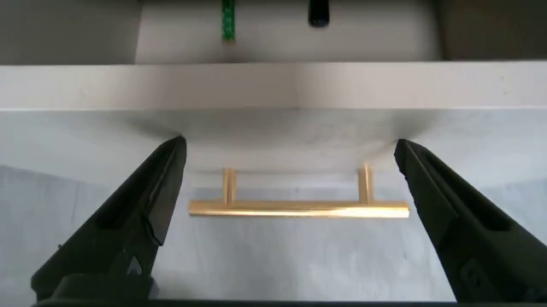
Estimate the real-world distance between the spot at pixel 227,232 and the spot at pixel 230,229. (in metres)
It comes to 0.007 m.
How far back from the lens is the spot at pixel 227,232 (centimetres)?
It's about 51.8 cm away.
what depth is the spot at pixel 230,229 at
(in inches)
Estimated at 20.4 in.
